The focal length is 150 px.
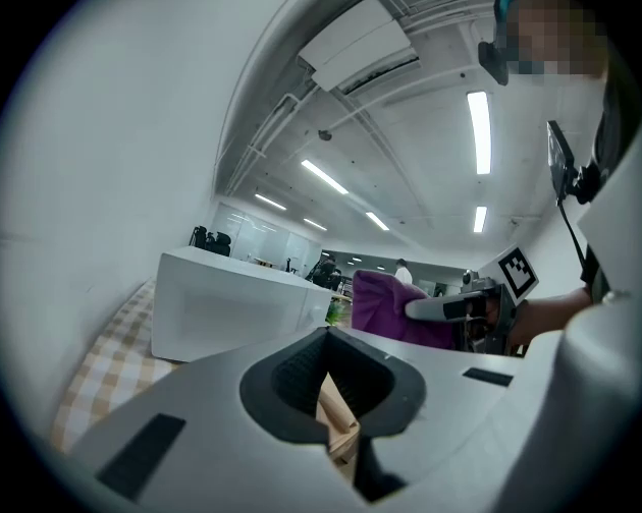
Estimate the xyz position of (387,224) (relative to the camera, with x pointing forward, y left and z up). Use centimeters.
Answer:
(494.4, -228.1, 109.8)

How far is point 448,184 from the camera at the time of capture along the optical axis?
2438 mm

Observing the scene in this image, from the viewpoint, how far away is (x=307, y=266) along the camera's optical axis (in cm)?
568.1

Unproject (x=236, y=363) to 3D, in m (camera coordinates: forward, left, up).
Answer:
(0.060, 0.040, -0.052)

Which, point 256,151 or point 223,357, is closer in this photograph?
point 223,357

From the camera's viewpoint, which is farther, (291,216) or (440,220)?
(291,216)

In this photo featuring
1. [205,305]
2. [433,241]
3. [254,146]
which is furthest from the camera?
[433,241]

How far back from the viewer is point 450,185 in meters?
2.430

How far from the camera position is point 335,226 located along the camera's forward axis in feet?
19.690

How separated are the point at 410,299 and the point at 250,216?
572.1cm

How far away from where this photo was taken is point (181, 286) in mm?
245

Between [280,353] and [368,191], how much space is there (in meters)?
4.530

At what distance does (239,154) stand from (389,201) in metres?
4.087

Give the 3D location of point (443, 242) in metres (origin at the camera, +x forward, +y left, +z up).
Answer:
(4.445, -4.224, 0.462)

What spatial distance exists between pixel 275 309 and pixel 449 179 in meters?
3.692

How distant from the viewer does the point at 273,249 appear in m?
5.422

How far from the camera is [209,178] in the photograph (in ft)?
6.768

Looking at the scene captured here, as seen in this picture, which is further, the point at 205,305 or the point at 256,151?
the point at 256,151

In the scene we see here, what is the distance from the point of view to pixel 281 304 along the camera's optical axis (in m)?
0.383

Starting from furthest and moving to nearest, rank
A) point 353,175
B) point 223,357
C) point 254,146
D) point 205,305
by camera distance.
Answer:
1. point 353,175
2. point 254,146
3. point 205,305
4. point 223,357

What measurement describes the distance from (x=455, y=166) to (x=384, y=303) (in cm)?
335.6

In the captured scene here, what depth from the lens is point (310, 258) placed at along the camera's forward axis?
5753mm

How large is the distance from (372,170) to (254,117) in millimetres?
2671
